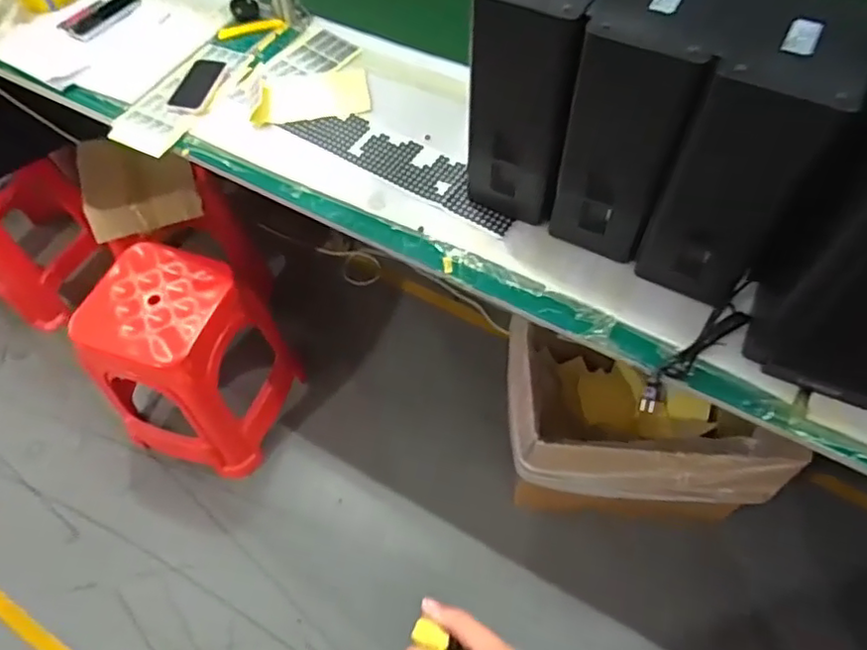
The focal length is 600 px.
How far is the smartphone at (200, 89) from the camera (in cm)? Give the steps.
Opposite edges: (210, 59), (182, 113)
Real size across the view ≈ 11.7 cm
Apparent size = sqrt((210 - 182)^2 + (113 - 59)^2) = 61 px
Depth = focal length * real size / apparent size = 600 * 11.7 / 61 = 115.1 cm
